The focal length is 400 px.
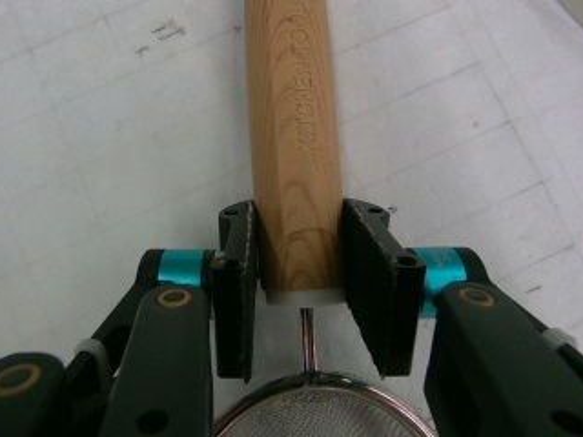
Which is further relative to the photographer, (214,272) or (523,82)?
(523,82)

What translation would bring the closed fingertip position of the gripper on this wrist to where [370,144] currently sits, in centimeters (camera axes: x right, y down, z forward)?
(2.3, -2.8, 0.3)

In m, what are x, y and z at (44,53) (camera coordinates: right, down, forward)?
(-0.073, -0.049, 0.110)

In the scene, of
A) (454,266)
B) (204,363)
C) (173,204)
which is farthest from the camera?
(173,204)

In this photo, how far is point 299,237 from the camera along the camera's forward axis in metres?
0.081

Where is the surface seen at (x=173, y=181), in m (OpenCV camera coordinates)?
(-0.033, -0.011, 0.110)

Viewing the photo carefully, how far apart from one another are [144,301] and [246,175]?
0.185 ft

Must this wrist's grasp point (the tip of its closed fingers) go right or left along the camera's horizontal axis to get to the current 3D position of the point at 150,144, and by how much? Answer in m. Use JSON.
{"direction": "left", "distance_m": 0.040}

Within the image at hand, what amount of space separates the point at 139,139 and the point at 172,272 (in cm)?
5.5

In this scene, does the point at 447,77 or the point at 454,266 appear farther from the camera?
the point at 447,77

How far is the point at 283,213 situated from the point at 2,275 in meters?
0.083

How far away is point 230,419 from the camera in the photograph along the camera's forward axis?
9.1cm

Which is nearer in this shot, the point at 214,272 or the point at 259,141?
the point at 214,272

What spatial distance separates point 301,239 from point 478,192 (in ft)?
0.208

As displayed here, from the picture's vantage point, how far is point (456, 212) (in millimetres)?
116

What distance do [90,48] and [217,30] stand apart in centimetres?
3.8

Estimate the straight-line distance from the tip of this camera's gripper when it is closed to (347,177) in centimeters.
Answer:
2.4

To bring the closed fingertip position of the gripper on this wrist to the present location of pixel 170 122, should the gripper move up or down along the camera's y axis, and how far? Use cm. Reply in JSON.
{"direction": "up", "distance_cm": 3.4}

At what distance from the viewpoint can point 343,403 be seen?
93mm

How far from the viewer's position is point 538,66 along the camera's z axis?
4.79 inches

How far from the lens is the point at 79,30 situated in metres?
0.112

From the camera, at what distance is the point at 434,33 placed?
4.73 inches

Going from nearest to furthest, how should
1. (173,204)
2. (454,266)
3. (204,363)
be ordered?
1. (204,363)
2. (454,266)
3. (173,204)

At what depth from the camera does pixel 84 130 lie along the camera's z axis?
109 mm

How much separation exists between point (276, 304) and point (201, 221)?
0.038 meters

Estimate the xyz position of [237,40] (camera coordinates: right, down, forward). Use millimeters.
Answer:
(-16, -52, 115)

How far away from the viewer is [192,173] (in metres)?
0.110
